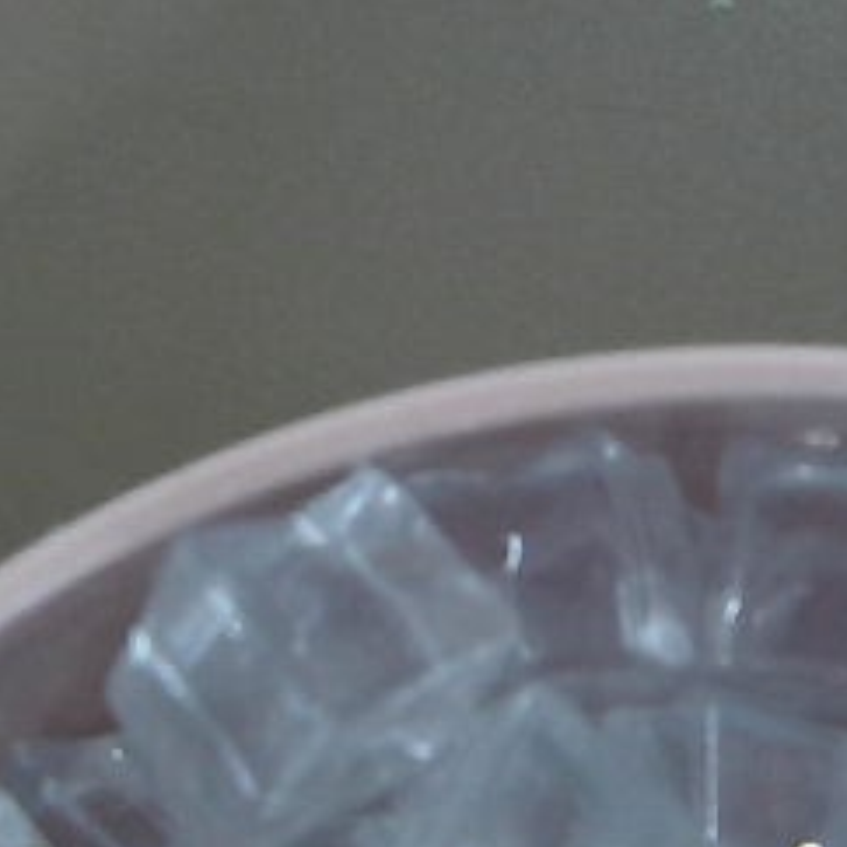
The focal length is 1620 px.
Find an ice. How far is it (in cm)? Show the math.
Pixel: (313, 649)
Endpoints: (134, 748), (466, 568)
Size in the image = √((466 − 134)² + (748 − 568)²) = 378 px
Physical size ≈ 3.5 cm
Distance = focal length × physical size / size in the image = 1620 × 3.5 / 378 = 15.0 cm
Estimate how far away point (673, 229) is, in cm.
21.3
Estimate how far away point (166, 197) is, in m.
0.21
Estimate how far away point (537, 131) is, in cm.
21.3
